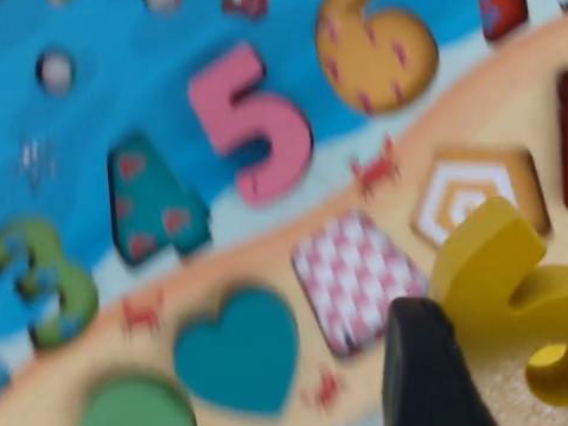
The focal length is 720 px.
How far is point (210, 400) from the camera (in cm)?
21.5
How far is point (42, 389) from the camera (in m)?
0.222
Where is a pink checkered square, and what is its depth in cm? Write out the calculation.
Location: (356, 279)
Endpoints: (313, 310), (396, 248)
Span in the image = sqrt((396 - 313)^2 + (310 - 248)^2) = 104 px
Physical span: about 3.0 cm
Depth = focal length * physical span / span in the image = 720 * 3.0 / 104 = 20.8 cm
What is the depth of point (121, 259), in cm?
21.8
